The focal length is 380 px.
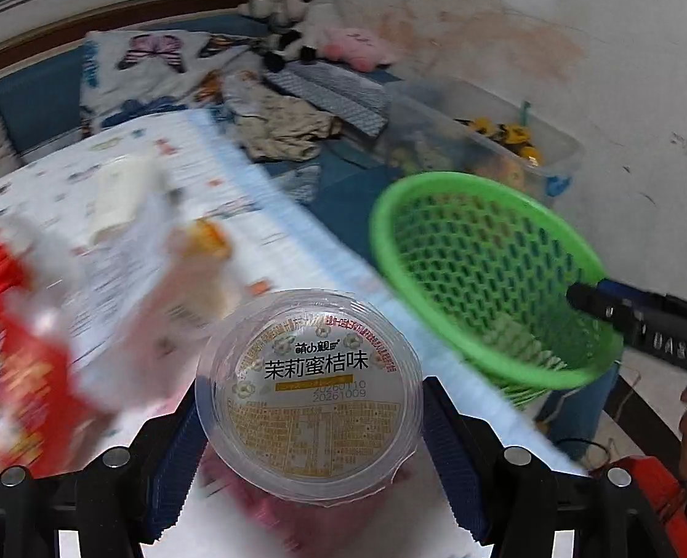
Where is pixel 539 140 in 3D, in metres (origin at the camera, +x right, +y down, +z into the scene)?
(0.488, -0.340, 0.804)

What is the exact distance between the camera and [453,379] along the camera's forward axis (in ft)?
0.780

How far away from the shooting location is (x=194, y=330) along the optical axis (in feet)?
0.745

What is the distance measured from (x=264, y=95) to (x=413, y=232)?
856mm

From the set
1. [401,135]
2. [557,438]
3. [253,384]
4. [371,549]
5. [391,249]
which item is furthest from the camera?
[401,135]

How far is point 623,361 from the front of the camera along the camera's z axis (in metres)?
0.853

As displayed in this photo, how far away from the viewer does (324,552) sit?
0.159m

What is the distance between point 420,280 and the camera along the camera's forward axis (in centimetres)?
49.8

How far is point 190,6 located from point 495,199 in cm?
145.0

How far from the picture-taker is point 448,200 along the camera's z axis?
1.382ft

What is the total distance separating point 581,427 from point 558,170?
47.4cm

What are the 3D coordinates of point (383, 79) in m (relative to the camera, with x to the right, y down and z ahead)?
(0.129, -0.604, 1.034)

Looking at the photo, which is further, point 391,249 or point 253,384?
point 391,249

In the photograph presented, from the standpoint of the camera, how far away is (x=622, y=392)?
877 mm

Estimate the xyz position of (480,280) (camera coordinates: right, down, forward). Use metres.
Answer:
(0.184, 0.002, 0.487)

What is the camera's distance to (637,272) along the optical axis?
0.753 metres

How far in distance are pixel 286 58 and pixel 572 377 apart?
1.243m

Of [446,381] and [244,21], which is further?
[244,21]

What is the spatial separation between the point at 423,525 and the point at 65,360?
205 millimetres

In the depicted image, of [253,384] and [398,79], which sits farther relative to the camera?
[398,79]

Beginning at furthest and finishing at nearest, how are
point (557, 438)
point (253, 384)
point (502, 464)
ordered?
1. point (557, 438)
2. point (253, 384)
3. point (502, 464)

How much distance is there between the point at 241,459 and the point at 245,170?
34.1 centimetres

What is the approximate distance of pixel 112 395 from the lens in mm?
142
